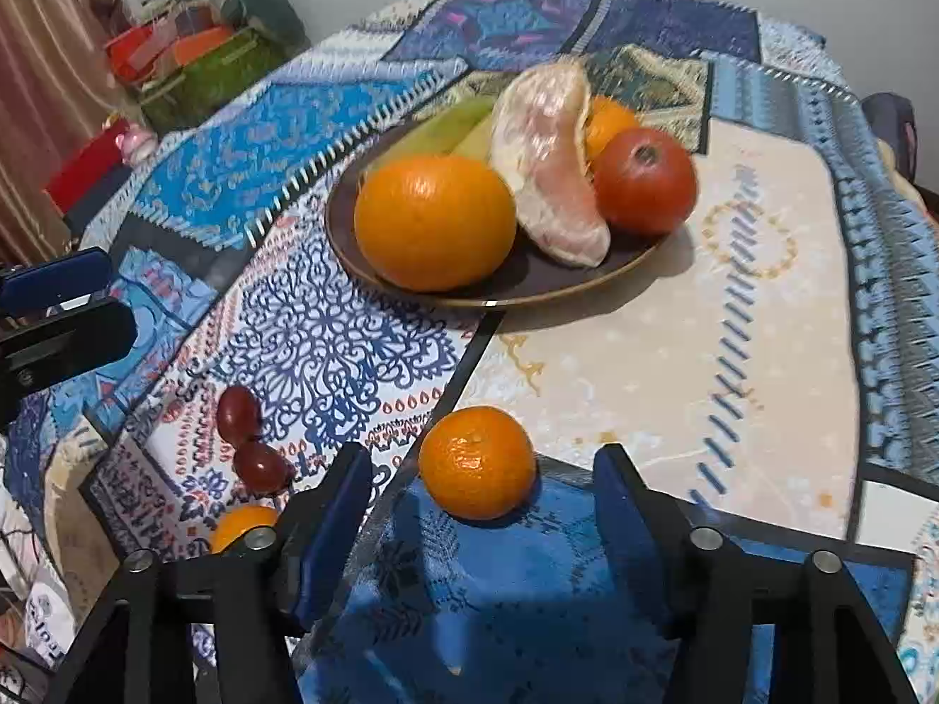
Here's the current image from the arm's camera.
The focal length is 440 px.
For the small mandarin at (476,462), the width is 0.036 m.
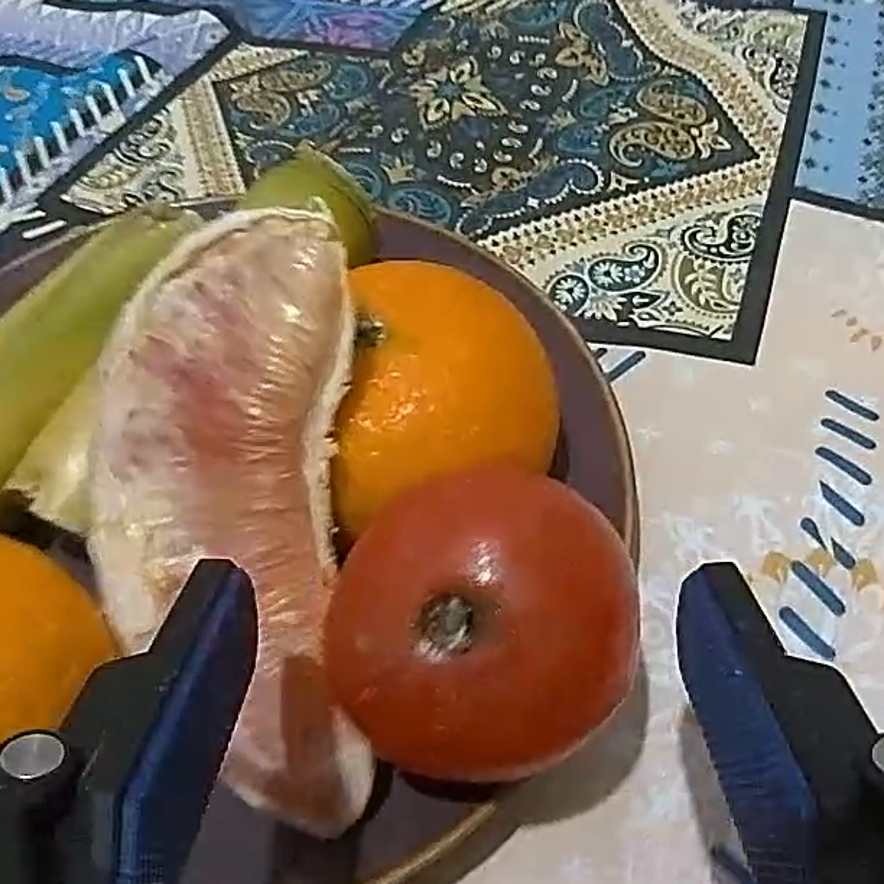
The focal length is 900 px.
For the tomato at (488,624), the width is 0.046 m.
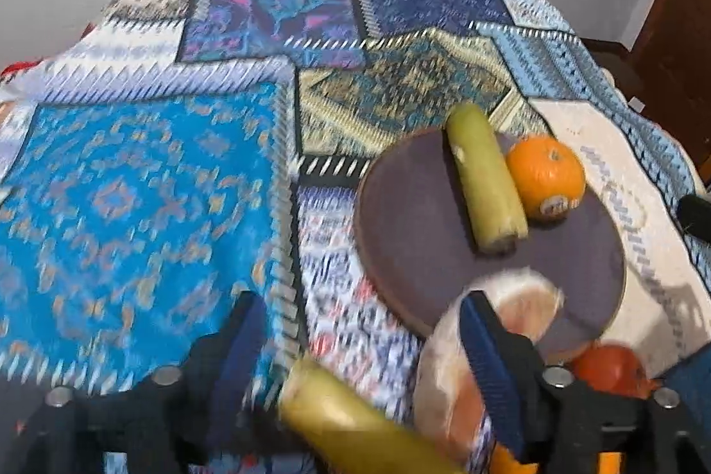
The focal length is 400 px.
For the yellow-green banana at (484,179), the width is 0.034 m.
